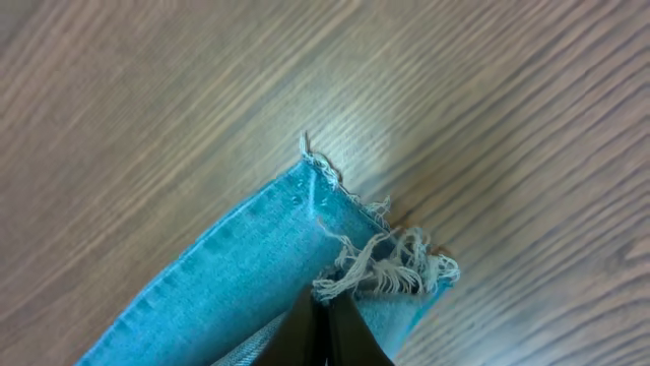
Is the surface at (504, 62) more in the foreground than the jeans at (234, 285)?
a) Yes
b) No
Answer: a
Is the surface at (179, 146) more in the foreground than the frayed hem at (381, 265)?
a) No
b) Yes
Answer: a
Is the surface at (605, 277) more in the foreground than the surface at (80, 127)?
a) Yes
b) No
Answer: a
Is the surface at (504, 107) more in the foreground than the surface at (33, 56)?
a) Yes
b) No
Answer: a
How far off is the surface at (79, 18) from whoever took this picture?
a) 11cm
b) 51cm
c) 23cm
d) 110cm
Answer: c
Distance between the jeans at (234, 285) and the frayed hem at (381, 265) please
a) 10cm
b) 6cm
Answer: a
How far would I have to move to get from the surface at (504, 107) to the surface at (79, 18) in a straight line?
a) 64cm
b) 13cm
c) 29cm
d) 139cm
Answer: c
